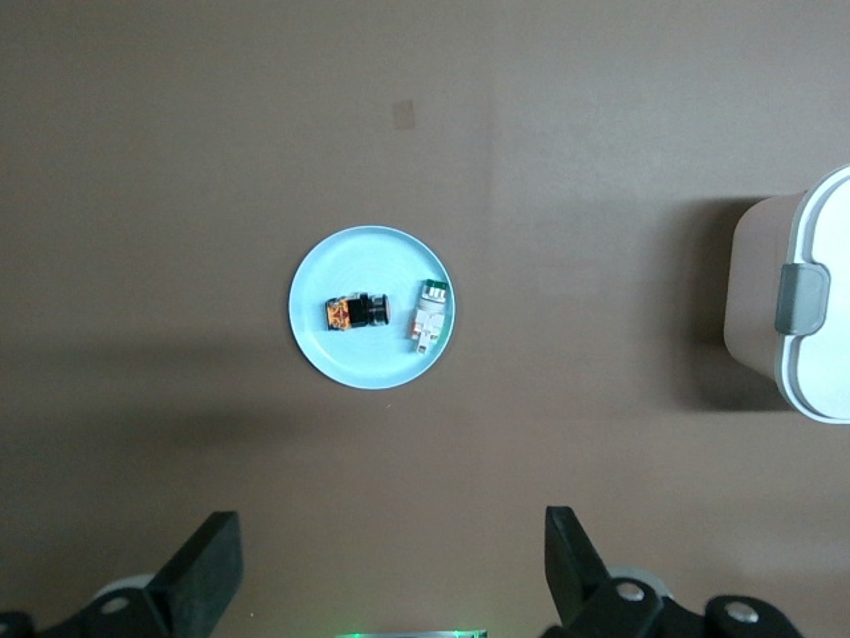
up or down, gripper frame, gripper line to the light blue plate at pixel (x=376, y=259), how far
No need to be exact.
Answer:
98 millimeters up
How far across, left or right, is the light blue plate from the jaws? No need to be exact.
Answer:
50 millimeters left
The light blue plate: how far in front of the fingers, along the direction the hand points? No need to be exact.
Answer:
~427 millimeters
